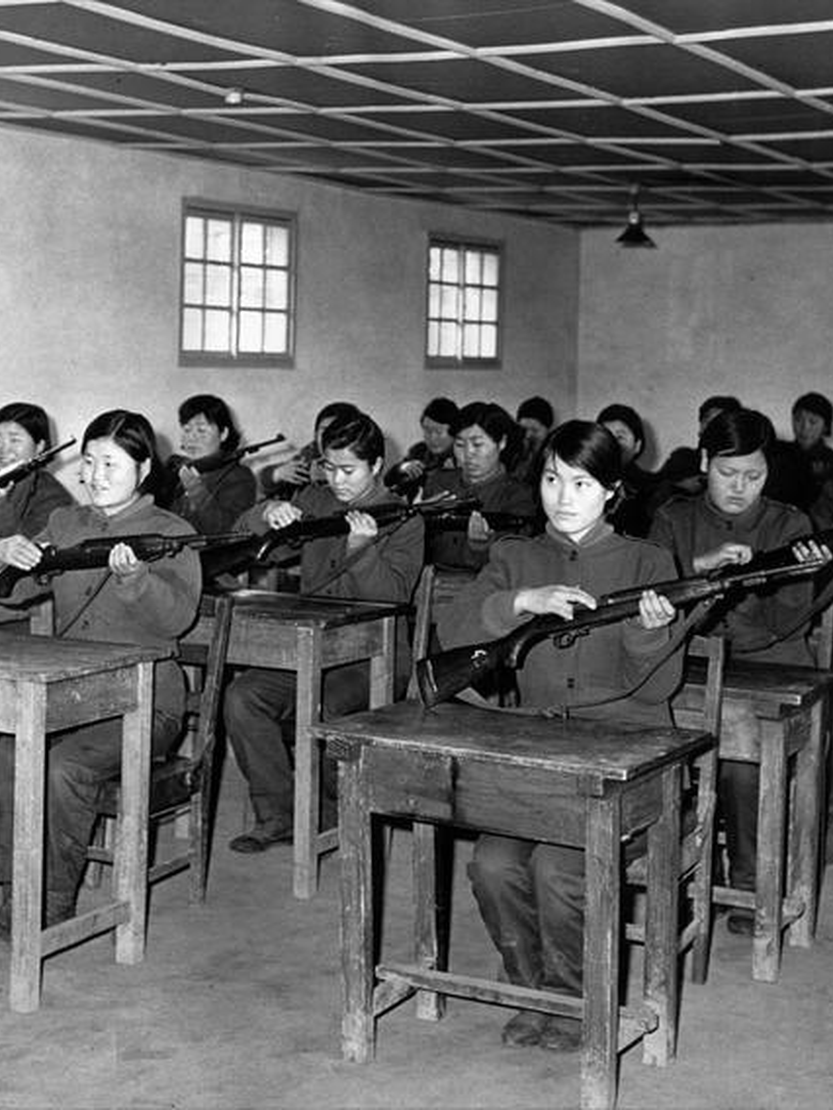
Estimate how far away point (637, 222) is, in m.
10.000
